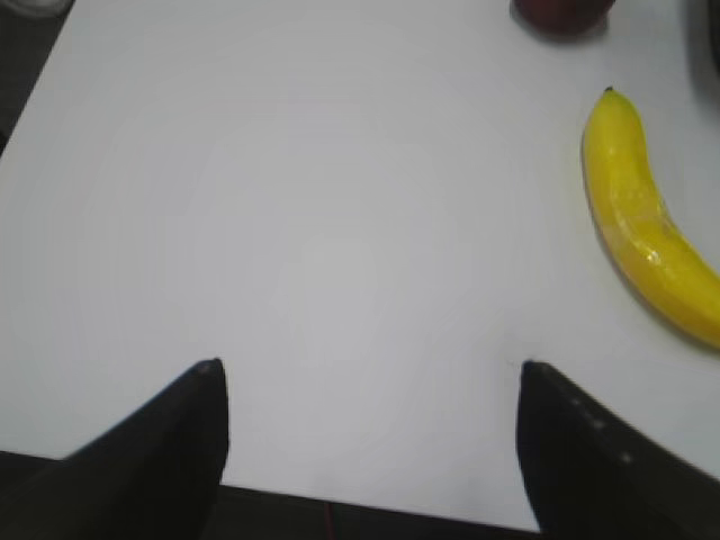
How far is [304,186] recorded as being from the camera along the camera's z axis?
40.1 cm

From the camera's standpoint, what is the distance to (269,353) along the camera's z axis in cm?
34.5

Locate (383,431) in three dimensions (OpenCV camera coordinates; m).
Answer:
(0.011, 0.103, 0.323)

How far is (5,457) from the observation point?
0.319 m

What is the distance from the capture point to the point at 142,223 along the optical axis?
386 mm

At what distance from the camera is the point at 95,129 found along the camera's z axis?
1.377 ft

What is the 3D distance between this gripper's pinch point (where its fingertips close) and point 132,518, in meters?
0.056

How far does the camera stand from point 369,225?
1.272 ft

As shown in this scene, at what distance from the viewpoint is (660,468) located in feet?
0.255

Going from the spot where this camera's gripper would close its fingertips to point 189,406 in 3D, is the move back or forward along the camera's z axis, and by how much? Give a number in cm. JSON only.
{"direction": "back", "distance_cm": 2.4}

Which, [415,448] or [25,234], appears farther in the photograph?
[25,234]

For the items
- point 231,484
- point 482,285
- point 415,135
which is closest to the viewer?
point 231,484

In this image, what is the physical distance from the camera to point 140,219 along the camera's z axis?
1.270ft

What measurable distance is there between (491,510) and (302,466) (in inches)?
4.20

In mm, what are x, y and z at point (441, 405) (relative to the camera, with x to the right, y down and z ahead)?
(47, 90, 331)

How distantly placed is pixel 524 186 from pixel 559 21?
0.136 m

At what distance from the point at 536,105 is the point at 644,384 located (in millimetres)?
221

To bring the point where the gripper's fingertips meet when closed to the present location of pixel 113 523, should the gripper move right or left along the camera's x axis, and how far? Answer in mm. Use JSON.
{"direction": "left", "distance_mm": 33}

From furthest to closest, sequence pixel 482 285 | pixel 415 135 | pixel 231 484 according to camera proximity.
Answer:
pixel 415 135
pixel 482 285
pixel 231 484

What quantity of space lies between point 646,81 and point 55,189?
0.457 meters

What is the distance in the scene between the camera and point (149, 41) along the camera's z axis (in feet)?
1.501

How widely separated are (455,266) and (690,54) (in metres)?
0.282

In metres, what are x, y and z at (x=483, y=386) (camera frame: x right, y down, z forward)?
(0.073, 0.080, 0.336)

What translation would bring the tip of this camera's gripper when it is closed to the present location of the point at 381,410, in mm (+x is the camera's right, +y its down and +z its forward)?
(9, 60, 209)

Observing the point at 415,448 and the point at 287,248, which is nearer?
the point at 415,448

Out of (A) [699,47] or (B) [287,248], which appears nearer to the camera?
(B) [287,248]

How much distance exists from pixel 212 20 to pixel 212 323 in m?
0.267
